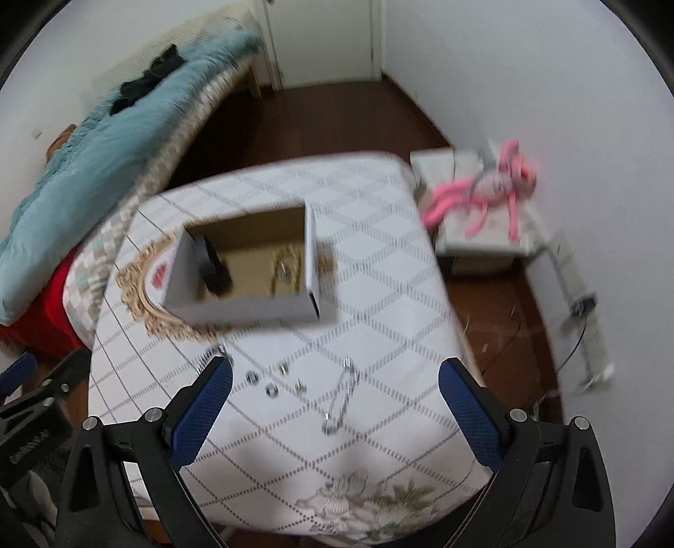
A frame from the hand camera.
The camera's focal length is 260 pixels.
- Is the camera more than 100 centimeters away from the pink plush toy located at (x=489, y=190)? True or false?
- False
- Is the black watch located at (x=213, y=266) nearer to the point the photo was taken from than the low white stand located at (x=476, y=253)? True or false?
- True
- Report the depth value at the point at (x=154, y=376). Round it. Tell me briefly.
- The range from the camera to the point at (x=154, y=376) is 28 centimeters.
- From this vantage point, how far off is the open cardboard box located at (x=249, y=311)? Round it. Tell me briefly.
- The distance between the lens and the open cardboard box located at (x=249, y=311) is 27 centimeters.
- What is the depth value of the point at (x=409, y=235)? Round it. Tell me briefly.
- From the lens, the point at (x=409, y=235) is about 35 centimeters away.
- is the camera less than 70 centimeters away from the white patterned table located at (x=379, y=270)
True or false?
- True
